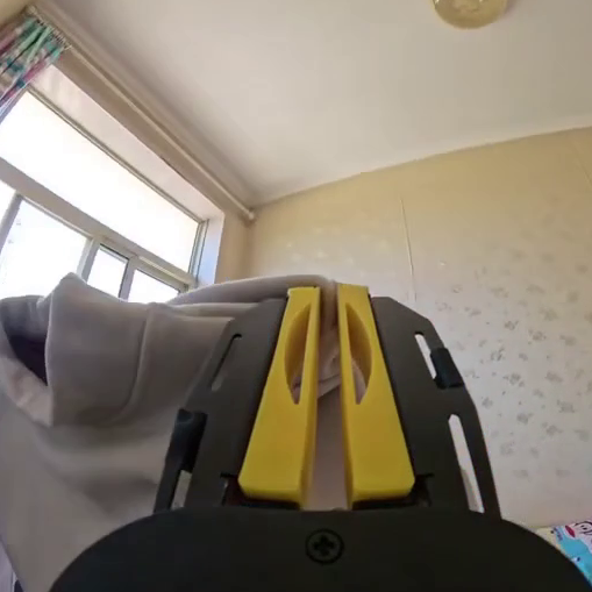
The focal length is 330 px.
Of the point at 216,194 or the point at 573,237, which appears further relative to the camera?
the point at 216,194

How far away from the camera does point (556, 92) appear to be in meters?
1.414

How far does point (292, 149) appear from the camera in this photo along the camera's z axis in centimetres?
238.8

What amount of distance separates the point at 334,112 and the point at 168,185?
150.2 cm

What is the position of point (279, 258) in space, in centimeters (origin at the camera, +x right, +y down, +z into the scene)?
(-13.6, -30.3, 266.1)

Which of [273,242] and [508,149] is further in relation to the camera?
[273,242]

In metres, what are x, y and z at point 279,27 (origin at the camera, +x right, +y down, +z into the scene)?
(-0.127, -1.527, 1.502)

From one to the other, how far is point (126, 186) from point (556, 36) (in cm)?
314.3

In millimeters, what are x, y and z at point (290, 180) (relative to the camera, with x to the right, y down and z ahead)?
(-60, -986, 2711)

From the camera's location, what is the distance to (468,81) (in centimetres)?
157.5

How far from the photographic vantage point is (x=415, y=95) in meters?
1.765

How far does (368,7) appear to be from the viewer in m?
1.311

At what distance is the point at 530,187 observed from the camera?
5.580ft

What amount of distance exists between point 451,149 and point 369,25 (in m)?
1.099

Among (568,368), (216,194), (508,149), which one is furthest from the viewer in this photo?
(216,194)

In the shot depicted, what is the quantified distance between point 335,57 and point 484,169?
123.9 cm

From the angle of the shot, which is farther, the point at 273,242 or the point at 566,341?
the point at 273,242

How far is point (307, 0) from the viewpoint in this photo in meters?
1.332

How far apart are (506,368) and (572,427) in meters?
0.505

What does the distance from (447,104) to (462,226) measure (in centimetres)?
81.8

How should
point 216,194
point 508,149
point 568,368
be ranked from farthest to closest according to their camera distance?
point 216,194
point 508,149
point 568,368

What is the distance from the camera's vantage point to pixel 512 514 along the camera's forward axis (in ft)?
4.100

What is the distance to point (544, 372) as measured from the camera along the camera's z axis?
140.6 centimetres
